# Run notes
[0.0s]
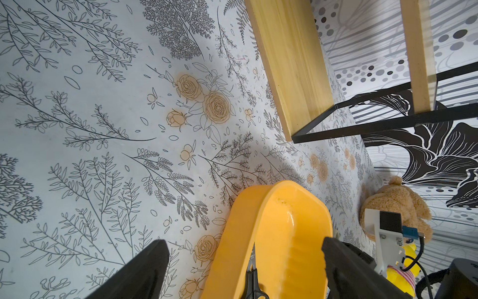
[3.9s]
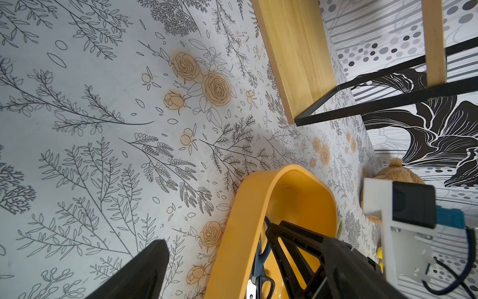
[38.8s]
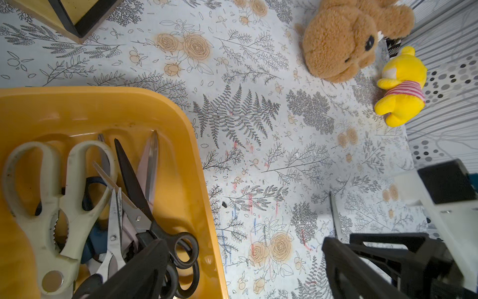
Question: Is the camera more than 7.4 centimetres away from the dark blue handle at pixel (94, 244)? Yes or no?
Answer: yes

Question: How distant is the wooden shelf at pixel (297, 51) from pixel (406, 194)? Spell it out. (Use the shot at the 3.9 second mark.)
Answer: twenty-five centimetres

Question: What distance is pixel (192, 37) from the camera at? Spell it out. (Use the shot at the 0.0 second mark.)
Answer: twenty centimetres

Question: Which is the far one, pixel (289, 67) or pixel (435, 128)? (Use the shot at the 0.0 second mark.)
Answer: pixel (435, 128)

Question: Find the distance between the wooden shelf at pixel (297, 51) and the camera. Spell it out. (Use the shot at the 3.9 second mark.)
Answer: twenty-nine centimetres

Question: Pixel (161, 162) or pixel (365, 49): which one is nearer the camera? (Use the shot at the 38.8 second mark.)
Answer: pixel (161, 162)

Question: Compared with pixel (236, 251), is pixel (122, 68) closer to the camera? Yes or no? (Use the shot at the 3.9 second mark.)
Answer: yes

